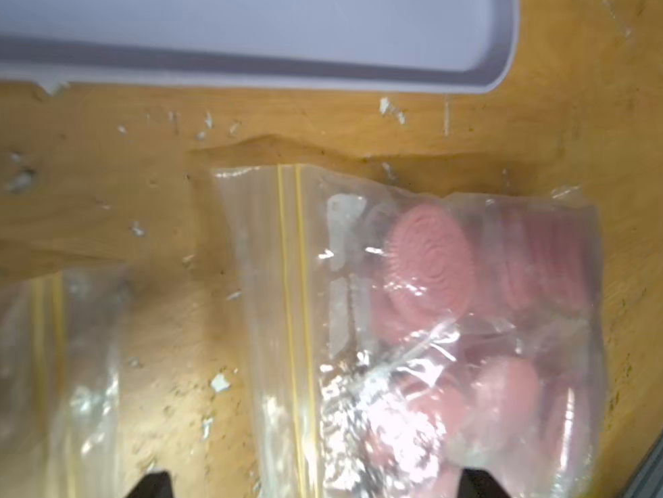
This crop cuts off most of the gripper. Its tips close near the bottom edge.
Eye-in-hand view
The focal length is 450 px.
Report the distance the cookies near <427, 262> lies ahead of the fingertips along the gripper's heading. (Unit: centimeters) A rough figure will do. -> 8 cm.
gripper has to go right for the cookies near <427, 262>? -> Yep.
